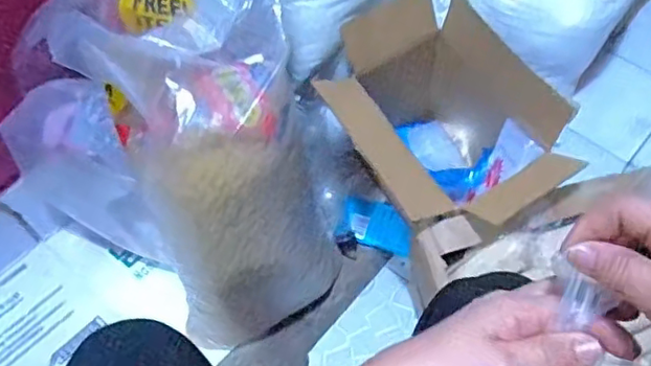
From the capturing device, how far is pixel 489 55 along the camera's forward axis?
0.86m

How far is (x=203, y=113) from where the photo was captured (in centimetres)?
68.0

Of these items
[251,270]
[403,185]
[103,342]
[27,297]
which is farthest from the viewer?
[27,297]

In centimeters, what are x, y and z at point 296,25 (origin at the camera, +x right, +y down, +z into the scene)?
(-3.4, -19.4, 81.0)

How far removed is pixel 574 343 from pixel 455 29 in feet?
2.10

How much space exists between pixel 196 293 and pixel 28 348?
0.927 ft

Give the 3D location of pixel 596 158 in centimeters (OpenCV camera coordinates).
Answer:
(43.7, -4.0, 99.5)

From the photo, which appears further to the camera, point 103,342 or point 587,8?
point 587,8

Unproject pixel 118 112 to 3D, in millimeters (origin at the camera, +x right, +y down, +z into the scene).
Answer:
(-223, -75, 720)

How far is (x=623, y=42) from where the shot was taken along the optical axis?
1161 mm

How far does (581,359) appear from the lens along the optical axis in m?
0.33

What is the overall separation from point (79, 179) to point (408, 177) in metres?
0.45

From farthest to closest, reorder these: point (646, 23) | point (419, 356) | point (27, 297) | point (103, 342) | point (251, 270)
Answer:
point (646, 23)
point (27, 297)
point (251, 270)
point (103, 342)
point (419, 356)

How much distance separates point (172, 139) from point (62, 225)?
0.46 meters

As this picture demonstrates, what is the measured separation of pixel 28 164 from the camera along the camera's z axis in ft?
3.01

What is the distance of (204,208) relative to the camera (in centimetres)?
69.5

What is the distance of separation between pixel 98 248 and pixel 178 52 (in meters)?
0.45

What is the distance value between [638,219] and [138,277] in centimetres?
84.1

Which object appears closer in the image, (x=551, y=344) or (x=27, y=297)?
(x=551, y=344)

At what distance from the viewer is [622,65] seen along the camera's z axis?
112.7cm

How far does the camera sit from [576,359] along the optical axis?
32.7 centimetres

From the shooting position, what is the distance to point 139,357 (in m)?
0.58

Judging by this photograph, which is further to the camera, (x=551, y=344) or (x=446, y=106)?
(x=446, y=106)
